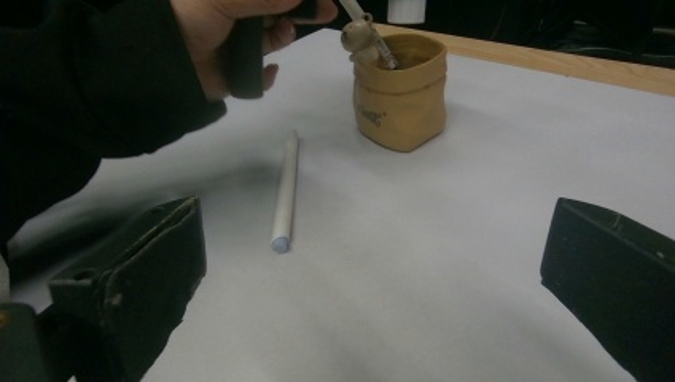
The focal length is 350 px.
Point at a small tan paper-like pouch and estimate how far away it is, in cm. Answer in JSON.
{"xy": [400, 96], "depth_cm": 26.6}
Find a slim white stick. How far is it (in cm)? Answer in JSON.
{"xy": [288, 171], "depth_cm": 29.9}
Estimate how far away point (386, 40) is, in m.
0.305
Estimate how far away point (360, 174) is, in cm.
29.3
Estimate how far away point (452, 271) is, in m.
0.210
